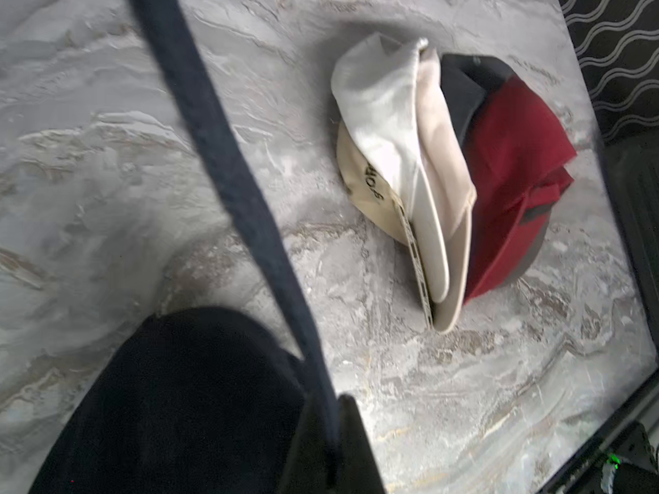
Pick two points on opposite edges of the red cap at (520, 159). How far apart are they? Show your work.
True size ≈ 19.7 cm
Edges: (520, 79), (520, 274)
Size in pixels = 274 − 79 = 195 px
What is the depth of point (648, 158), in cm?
53.4
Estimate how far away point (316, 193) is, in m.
0.367
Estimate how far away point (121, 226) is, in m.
0.288
